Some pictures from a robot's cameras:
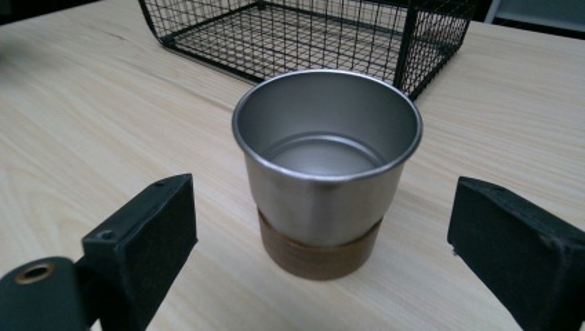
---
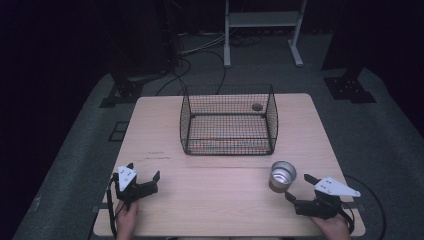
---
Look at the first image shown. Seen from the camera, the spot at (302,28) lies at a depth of 41.6 centimetres.
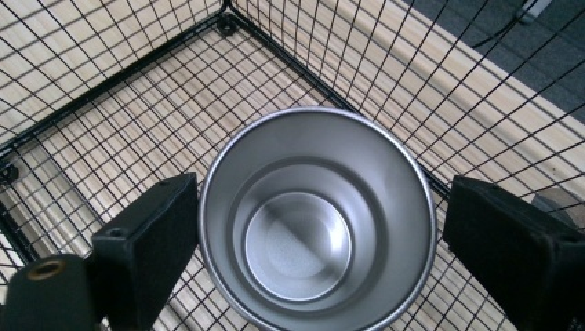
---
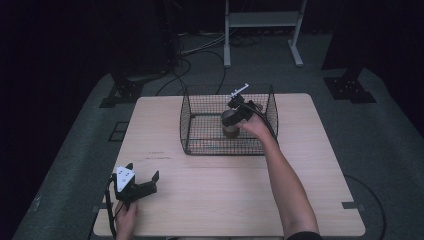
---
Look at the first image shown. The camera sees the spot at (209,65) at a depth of 34.7 centimetres.
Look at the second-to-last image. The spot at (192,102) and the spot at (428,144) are 17.2 centimetres apart.
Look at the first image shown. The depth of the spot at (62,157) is 23.6 centimetres.
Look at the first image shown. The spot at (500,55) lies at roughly 35.6 centimetres from the camera.
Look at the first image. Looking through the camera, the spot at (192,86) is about 31.3 centimetres away.
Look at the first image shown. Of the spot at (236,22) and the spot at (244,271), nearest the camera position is the spot at (244,271).
